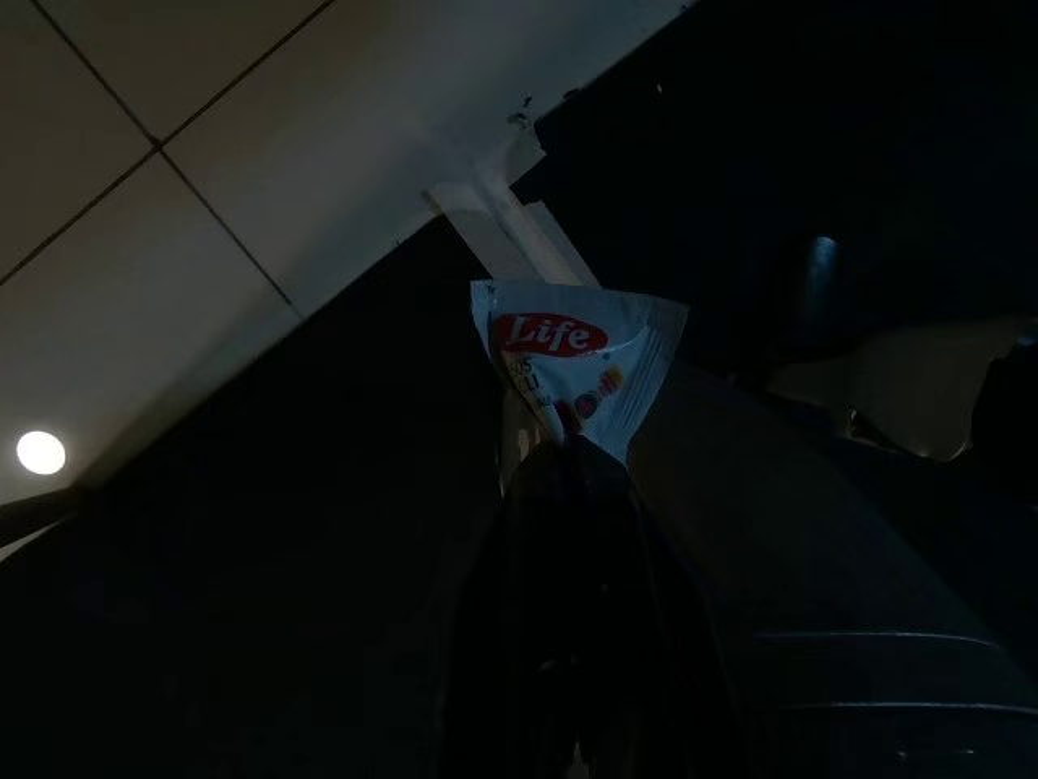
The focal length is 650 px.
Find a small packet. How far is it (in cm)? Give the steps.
Position in the image: (586, 352)
Edge pixels: (476, 322), (659, 387)
Size in the image = sqrt((659 - 476)**2 + (387 - 322)**2) = 194 px
Actual size ~ 3.7 cm
Distance from the camera = focal length * actual size / size in the image = 650 * 3.7 / 194 = 12.4 cm
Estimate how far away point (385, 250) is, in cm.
53.4
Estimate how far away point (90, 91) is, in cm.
47.8
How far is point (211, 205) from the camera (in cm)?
51.3
